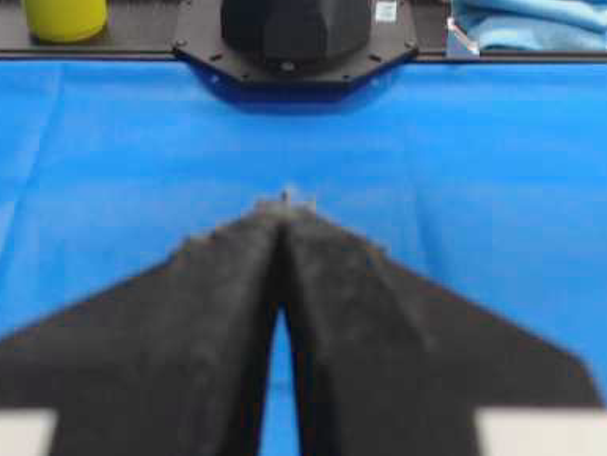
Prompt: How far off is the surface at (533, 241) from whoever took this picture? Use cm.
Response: 65 centimeters

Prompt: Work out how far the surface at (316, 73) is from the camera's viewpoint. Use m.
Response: 0.79 meters

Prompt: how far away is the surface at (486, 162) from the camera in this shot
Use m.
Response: 0.73 meters

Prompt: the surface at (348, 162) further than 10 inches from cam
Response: yep

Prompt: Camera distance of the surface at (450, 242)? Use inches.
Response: 26 inches

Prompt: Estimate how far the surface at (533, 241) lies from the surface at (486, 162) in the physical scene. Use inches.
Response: 4 inches

